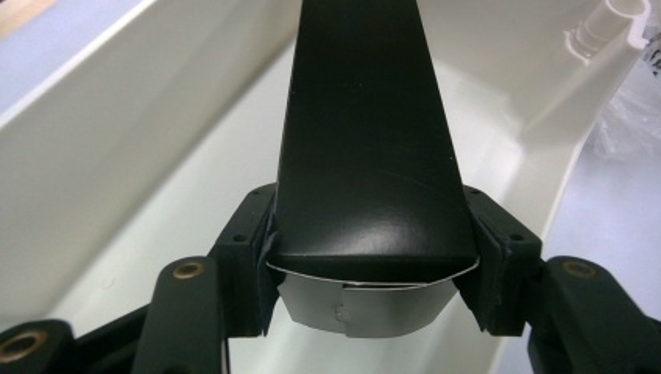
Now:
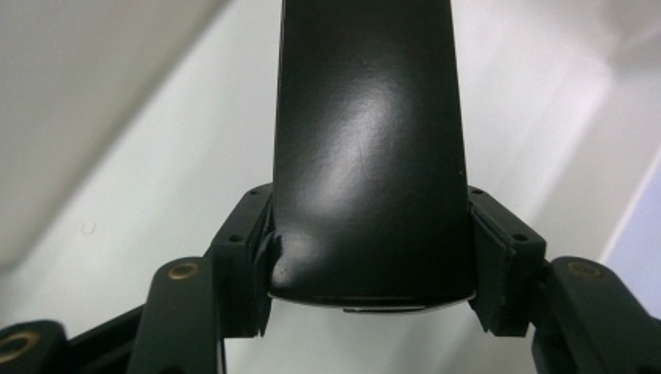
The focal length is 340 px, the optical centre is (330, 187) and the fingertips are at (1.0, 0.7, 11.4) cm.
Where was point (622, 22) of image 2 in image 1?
[523, 112]
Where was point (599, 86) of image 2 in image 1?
[513, 157]
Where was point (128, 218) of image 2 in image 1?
[142, 274]
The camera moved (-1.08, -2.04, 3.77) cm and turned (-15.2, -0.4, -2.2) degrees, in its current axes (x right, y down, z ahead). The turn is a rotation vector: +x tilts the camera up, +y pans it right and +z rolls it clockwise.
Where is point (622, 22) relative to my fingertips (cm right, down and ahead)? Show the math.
Same point in image 1: (523, 112)
Lens distortion: small
Corrected for the turn = (523, 112) rotated by (15.2, 0.4, 2.2) degrees = (550, 17)
Parallax in x = 550 - 622 = -72 px
Pixels from centre = 550 - 330 = 220 px
Depth = (focal length × move right - pixels from centre × move ahead) / parallax = (340 × (-1.08) - 220 × 3.77) / (-72) = (-367.2 - 829.4) / (-72) = -1196.6 / (-72) = 16.6 cm
Right of the camera ≈ 14.4 cm
Down from the camera ≈ -8.2 cm
From the fingertips = (right, down, depth) - fingertips = (14.4, -8.2, 16.6) - (1.0, 0.7, 11.4) = (13.4, -8.9, 5.2) cm
Between the fingers? no
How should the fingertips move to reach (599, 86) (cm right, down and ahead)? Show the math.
Same point in image 1: (513, 157)
Lens distortion: small
Corrected for the turn = (513, 157) rotated by (15.2, 0.4, 2.2) degrees = (530, 69)
Parallax in x = 530 - 599 = -69 px
Pixels from centre = 530 - 330 = 200 px
Depth = (focal length × move right - pixels from centre × move ahead) / parallax = (340 × (-1.08) - 200 × 3.77) / (-69) = (-367.2 - 754) / (-69) = -1121.2 / (-69) = 16.2 cm
Right of the camera ≈ 13.0 cm
Down from the camera ≈ -4.9 cm
From the fingertips = (right, down, depth) - fingertips = (13.0, -4.9, 16.2) - (1.0, 0.7, 11.4) = (12.0, -5.6, 4.8) cm
Between the fingers? no
